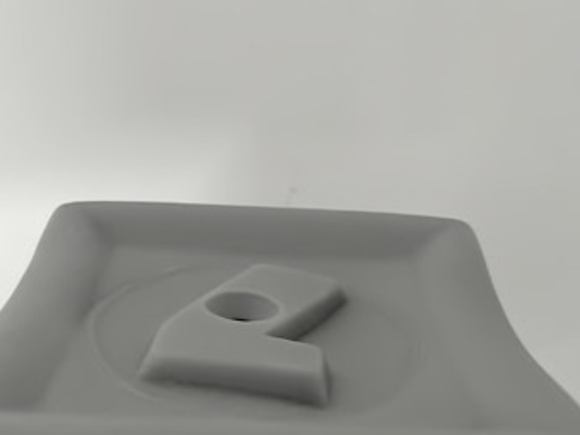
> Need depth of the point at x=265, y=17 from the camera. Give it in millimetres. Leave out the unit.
140
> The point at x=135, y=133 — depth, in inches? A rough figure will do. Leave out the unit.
6
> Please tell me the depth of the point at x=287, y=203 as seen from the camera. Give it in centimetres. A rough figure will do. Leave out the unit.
15
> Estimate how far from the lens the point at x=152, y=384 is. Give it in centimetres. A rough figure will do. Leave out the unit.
8
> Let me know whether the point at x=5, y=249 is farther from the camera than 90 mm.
yes
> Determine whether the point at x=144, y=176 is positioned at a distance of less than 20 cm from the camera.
yes
